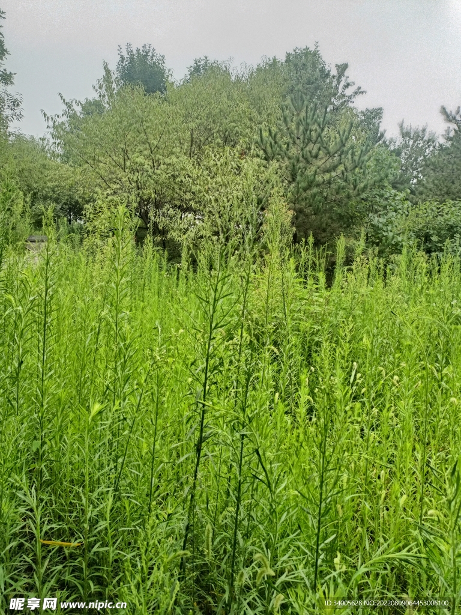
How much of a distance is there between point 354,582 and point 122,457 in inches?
28.8

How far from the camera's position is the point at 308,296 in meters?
3.15

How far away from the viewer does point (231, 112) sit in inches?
397

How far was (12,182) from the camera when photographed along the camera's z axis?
154 centimetres

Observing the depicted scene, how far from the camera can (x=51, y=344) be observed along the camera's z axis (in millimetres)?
1764

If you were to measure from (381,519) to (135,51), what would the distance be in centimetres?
1311

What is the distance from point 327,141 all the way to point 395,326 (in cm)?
607

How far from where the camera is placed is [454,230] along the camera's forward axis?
6.74 m

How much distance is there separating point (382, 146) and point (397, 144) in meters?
17.8

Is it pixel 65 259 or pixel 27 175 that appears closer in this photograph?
pixel 65 259

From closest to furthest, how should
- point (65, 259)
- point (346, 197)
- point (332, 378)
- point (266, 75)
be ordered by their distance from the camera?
1. point (332, 378)
2. point (65, 259)
3. point (346, 197)
4. point (266, 75)

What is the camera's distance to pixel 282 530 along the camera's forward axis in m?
1.08

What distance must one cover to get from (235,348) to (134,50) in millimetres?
12580

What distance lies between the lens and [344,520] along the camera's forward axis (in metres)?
1.18

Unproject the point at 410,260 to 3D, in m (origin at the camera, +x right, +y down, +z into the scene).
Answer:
(2.55, -0.66, 5.42)

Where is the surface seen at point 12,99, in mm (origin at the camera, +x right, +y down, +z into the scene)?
(-3727, -3542, 6531)

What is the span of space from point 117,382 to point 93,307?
1.30 m

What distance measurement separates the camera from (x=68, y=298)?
2035 mm

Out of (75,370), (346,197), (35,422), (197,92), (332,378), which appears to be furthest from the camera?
(197,92)

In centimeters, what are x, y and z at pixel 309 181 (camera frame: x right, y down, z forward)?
(147, -235, 711)

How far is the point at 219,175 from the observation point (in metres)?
7.62

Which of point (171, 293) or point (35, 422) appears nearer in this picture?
point (35, 422)
